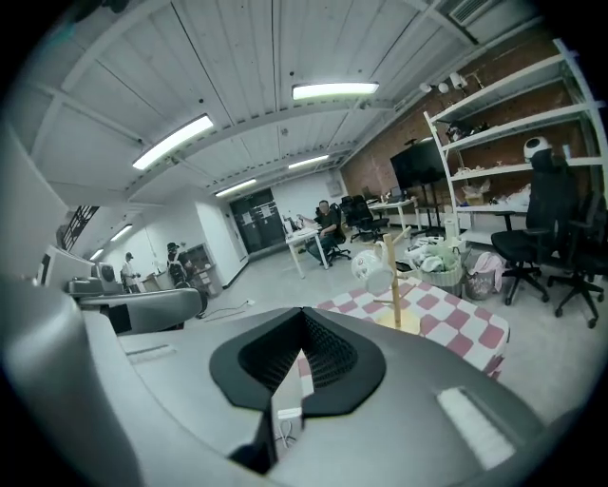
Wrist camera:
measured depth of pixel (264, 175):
4.58 m
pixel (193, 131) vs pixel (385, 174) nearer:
Pixel (193, 131)
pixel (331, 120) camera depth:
2.57 m
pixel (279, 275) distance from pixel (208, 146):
2.91 m
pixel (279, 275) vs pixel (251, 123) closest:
Pixel (251, 123)
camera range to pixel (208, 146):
1.83 m
